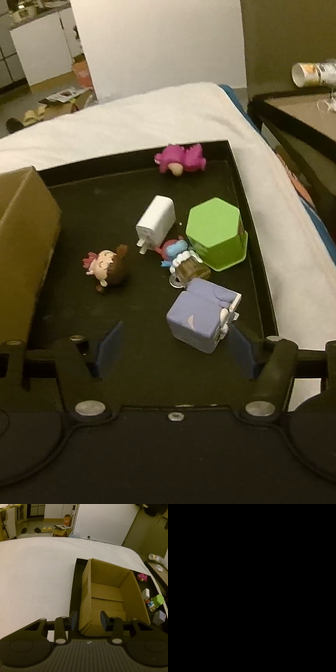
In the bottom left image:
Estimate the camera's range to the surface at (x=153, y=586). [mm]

392 mm

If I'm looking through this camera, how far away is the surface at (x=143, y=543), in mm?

627 mm

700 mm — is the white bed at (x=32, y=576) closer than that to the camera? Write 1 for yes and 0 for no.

1

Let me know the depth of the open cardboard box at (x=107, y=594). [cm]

30.5 cm

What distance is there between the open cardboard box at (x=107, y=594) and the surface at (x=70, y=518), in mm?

1885 mm

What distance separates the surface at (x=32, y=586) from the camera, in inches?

11.6 in

